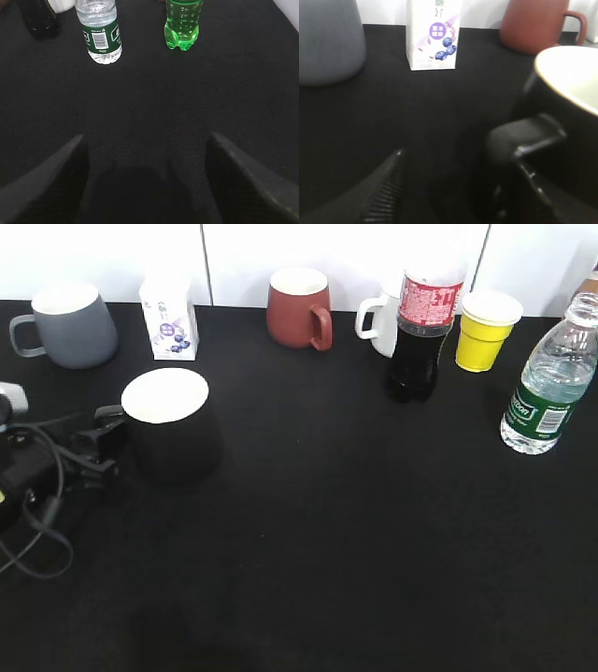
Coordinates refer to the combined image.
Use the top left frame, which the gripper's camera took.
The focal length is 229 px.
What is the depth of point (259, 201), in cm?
7.0
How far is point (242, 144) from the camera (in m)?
0.29
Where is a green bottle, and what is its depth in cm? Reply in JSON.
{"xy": [183, 24], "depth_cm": 36.7}
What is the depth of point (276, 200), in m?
0.06
